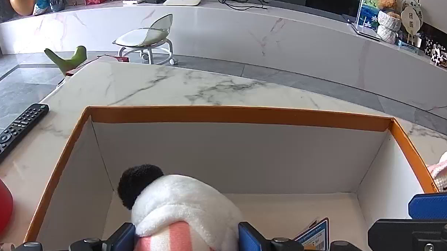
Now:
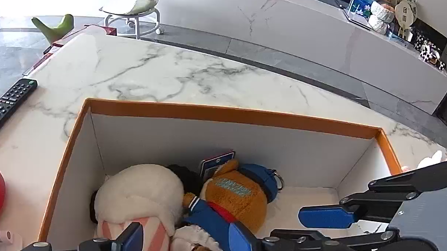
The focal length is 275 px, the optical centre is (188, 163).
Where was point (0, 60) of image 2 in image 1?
[18, 95]
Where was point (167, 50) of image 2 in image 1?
[176, 71]
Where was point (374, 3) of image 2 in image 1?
[380, 13]
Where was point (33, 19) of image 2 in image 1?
[46, 51]
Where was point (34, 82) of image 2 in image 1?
[45, 106]
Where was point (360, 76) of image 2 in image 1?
[375, 89]
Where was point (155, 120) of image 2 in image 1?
[156, 126]
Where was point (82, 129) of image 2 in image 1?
[81, 135]
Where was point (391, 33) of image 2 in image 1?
[400, 42]
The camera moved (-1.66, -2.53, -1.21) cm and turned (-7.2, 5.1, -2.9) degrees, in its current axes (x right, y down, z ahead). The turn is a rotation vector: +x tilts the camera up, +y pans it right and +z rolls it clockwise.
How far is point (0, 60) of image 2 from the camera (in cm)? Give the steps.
In image 1: (18, 95)
Lens distortion: too large to triangulate
Depth: about 118.7 cm
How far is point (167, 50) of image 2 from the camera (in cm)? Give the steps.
In image 1: (176, 71)
Lens distortion: too large to triangulate
Depth: about 49.1 cm
